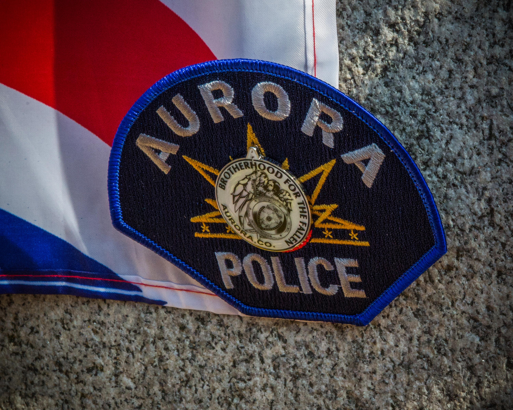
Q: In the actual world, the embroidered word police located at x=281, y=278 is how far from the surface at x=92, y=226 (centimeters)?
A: 8.3 centimeters
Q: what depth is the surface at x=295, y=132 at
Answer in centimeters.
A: 16.7 centimeters
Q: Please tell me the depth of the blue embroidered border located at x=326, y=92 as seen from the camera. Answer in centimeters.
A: 16.3 centimeters
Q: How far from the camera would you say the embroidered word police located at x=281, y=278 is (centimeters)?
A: 18.5 centimeters
